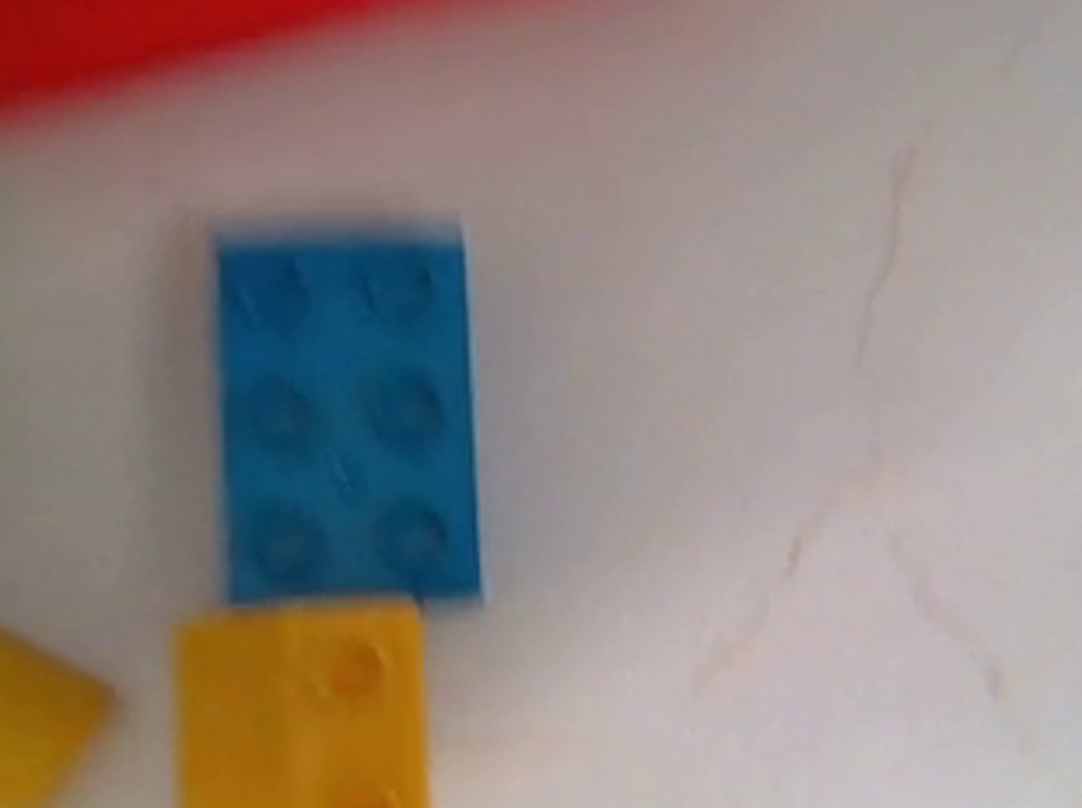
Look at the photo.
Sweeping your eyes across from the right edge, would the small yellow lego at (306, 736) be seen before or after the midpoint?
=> after
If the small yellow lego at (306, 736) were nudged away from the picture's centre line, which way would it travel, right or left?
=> left
